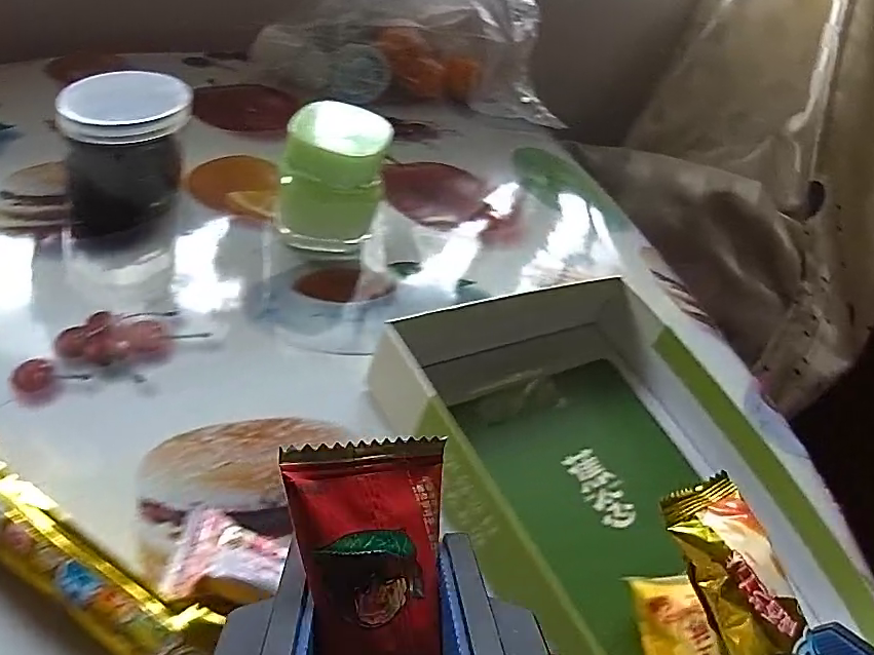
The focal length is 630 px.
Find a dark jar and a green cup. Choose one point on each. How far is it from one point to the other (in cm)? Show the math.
Dark jar: pixel (122, 157), depth ≈ 28.0 cm
Green cup: pixel (333, 178), depth ≈ 28.6 cm
Difference in the image plane ≈ 10.6 cm
Depth difference = 28.6 − 28.0 = 0.6 cm
Distance = √(difference in the image plane² + depth difference²) = √(10.6² + 0.6²) = 10.6 cm
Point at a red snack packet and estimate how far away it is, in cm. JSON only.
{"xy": [374, 578], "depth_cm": 10.2}
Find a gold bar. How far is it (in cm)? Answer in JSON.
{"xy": [61, 563], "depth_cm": 16.8}
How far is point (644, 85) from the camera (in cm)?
65.1
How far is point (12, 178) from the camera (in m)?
0.309
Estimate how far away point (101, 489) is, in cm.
21.0
